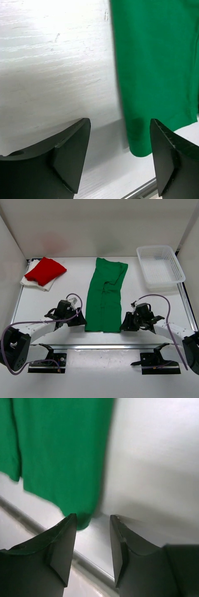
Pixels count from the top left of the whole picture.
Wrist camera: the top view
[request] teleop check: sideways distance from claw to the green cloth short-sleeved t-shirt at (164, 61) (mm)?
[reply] Just about 43 mm right.
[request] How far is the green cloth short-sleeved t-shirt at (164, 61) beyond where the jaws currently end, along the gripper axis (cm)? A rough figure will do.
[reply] I'd say 6 cm.
